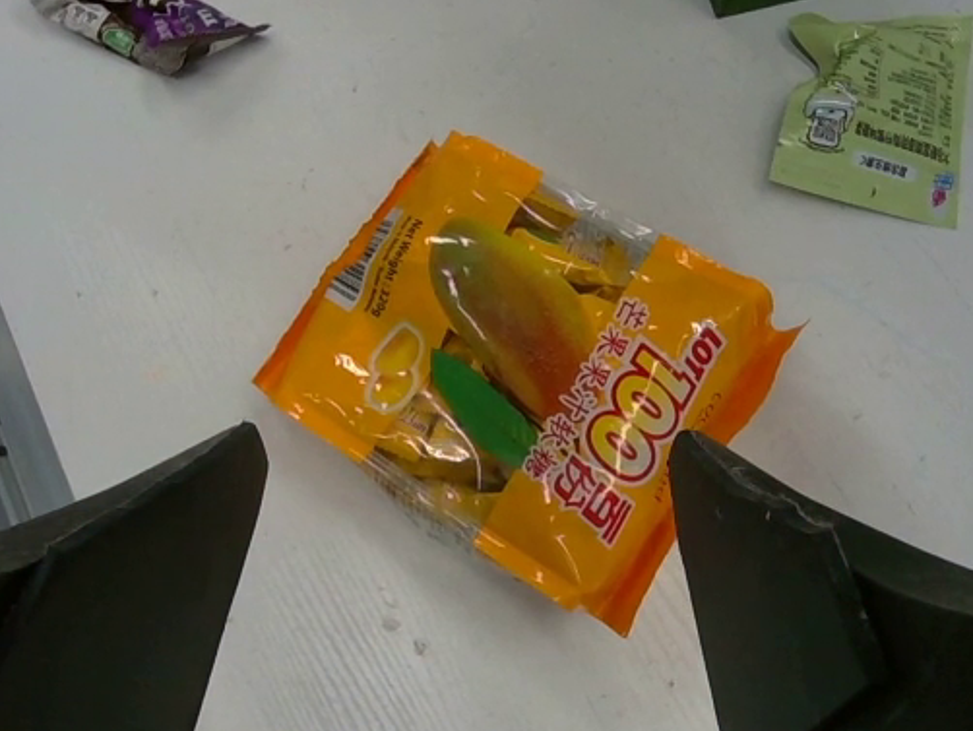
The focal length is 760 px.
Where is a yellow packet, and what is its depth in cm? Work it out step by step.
Pixel: (506, 348)
Edge pixels: (430, 524), (609, 216)
Apparent size = sqrt((609 - 430)^2 + (524 - 216)^2) = 356 px
Actual size: about 13.0 cm
Distance from the camera = focal length * actual size / apparent size = 760 * 13.0 / 356 = 27.8 cm
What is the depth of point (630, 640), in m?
0.30
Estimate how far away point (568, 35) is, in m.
0.38
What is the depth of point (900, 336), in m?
0.33
